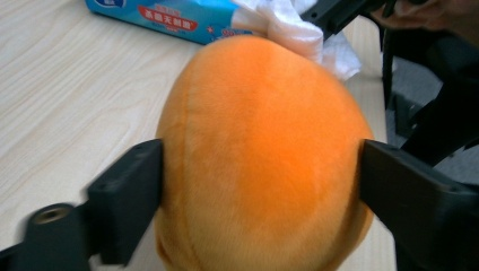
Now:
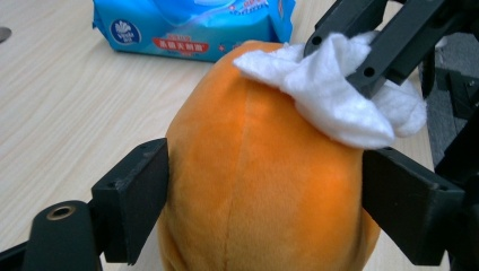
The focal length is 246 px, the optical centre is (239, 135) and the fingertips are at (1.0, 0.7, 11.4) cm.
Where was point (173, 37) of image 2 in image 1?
[161, 9]
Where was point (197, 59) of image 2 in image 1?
[182, 37]
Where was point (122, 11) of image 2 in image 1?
out of view
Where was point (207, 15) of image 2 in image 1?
out of view
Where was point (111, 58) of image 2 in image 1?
[86, 18]
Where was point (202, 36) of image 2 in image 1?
[193, 13]
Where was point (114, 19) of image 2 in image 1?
out of view
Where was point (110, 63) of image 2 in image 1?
[85, 24]
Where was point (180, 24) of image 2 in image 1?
out of view
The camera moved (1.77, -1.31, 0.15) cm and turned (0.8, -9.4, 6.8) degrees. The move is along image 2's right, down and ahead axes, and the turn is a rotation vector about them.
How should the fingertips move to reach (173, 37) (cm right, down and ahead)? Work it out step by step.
In image 1: (161, 9)
Lens distortion: small
Without the rotation = (161, 9) rotated by (-0.8, 9.4, -6.8) degrees = (191, 26)
Disparity in x = 191 - 173 = 18 px
Pixels from centre = 191 - 239 = -48 px
Depth = (focal length * move right - pixels from centre * move ahead) / disparity = (246 * 1.77 - (-48) * 0.15) / 18 = (435.42 - (-7.2)) / 18 = 442.62 / 18 = 24.6 cm
Right of the camera = (x - centre x) * depth / focal length = (173 - 239) * 24.6 / 246 = -6.6 cm
Down from the camera = (y - centre y) * depth / focal length = (37 - 135) * 24.6 / 246 = -9.8 cm
Offset = (right, down, depth) - fingertips = (-6.6, -9.8, 24.6) - (1.0, 0.7, 11.4) = (-7.6, -10.5, 13.2) cm
Between the fingers? no
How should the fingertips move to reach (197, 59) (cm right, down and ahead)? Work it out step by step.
In image 1: (182, 37)
Lens distortion: small
Without the rotation = (182, 37) rotated by (-0.8, 9.4, -6.8) degrees = (213, 48)
Disparity in x = 213 - 197 = 16 px
Pixels from centre = 213 - 239 = -26 px
Depth = (focal length * move right - pixels from centre * move ahead) / disparity = (246 * 1.77 - (-26) * 0.15) / 16 = (435.42 - (-3.9)) / 16 = 439.32 / 16 = 27.5 cm
Right of the camera = (x - centre x) * depth / focal length = (197 - 239) * 27.5 / 246 = -4.7 cm
Down from the camera = (y - centre y) * depth / focal length = (59 - 135) * 27.5 / 246 = -8.5 cm
Offset = (right, down, depth) - fingertips = (-4.7, -8.5, 27.5) - (1.0, 0.7, 11.4) = (-5.7, -9.2, 16.1) cm
Between the fingers? no
